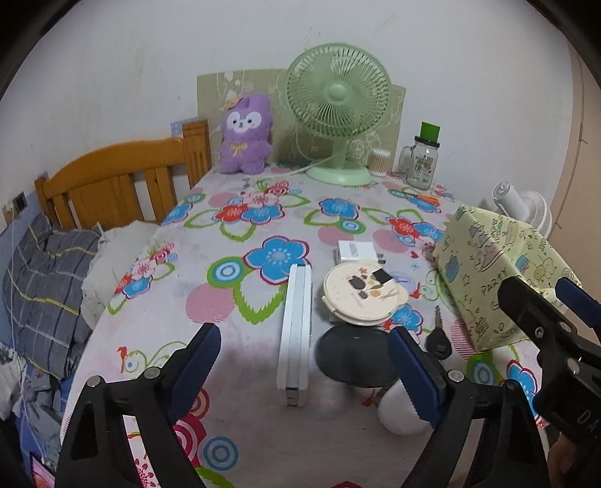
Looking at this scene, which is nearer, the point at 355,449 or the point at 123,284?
the point at 355,449

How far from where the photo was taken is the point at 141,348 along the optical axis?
175 mm

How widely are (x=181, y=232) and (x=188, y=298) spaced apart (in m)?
0.151

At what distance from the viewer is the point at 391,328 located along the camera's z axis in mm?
217

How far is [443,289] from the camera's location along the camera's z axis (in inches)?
10.34

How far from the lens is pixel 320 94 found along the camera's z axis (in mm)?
353

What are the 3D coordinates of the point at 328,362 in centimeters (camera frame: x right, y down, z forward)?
(2.1, 8.3, 17.9)

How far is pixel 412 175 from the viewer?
0.541 metres

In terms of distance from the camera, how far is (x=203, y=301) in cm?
23.0

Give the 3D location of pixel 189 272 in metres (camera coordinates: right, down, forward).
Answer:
(-0.141, 0.013, 0.262)

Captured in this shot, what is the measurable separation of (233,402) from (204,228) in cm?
26.8

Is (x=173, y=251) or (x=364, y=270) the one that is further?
(x=173, y=251)

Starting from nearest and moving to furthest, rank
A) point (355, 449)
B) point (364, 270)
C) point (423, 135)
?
point (355, 449)
point (364, 270)
point (423, 135)

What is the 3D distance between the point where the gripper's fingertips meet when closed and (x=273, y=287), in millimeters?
128

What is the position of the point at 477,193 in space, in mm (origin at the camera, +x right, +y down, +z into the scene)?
(696, -275, 695)

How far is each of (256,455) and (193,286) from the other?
0.190 meters

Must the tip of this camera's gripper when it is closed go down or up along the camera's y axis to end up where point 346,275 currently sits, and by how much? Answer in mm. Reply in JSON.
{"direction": "up", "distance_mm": 22}

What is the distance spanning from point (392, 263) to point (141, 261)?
1.151ft

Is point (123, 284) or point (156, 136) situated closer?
point (123, 284)

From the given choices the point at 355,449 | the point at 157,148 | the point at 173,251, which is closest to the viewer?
the point at 355,449

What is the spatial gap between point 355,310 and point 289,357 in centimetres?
7.2

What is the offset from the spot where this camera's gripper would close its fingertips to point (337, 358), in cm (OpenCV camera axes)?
(2.8, 4.4, 4.6)

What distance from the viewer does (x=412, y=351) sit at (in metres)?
0.082

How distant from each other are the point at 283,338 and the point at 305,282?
0.196 feet

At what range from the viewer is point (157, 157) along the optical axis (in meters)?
0.543

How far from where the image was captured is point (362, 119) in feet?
1.263

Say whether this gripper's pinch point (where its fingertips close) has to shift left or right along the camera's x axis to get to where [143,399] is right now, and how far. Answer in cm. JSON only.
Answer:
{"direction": "left", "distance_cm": 5.1}
